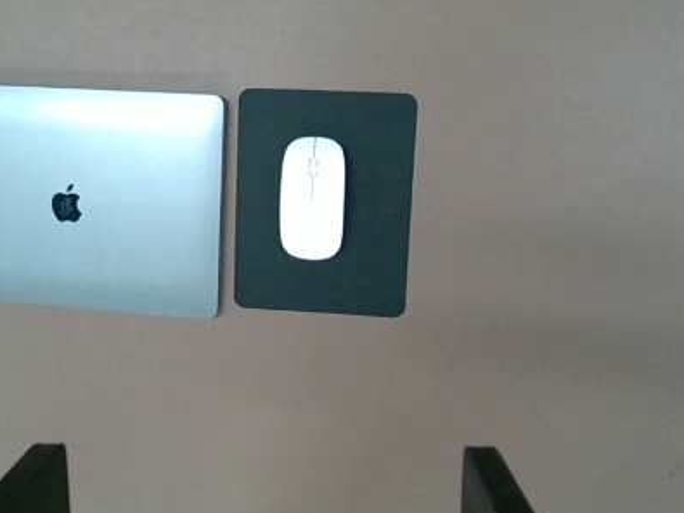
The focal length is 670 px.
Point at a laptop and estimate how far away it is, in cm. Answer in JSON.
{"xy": [68, 198], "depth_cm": 64.3}
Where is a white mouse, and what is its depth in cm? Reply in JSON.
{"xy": [314, 168], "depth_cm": 61.8}
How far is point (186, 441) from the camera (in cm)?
67.5
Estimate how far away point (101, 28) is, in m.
0.624
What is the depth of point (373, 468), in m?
0.661
